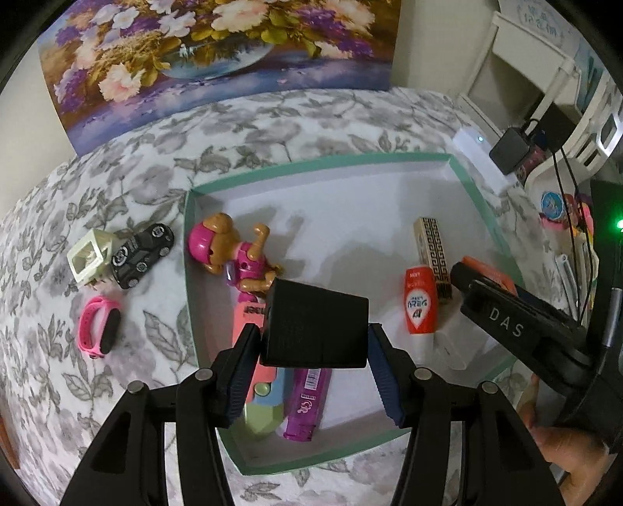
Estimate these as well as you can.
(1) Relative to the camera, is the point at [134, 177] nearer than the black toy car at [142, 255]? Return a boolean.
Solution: false
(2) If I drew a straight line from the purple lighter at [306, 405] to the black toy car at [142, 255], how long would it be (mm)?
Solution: 181
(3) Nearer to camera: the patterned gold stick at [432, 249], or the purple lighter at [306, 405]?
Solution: purple lighter
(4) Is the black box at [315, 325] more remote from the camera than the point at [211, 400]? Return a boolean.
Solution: true
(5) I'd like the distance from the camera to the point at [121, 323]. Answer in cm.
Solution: 16.7
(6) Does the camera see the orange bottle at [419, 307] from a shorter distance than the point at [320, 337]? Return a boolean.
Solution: false
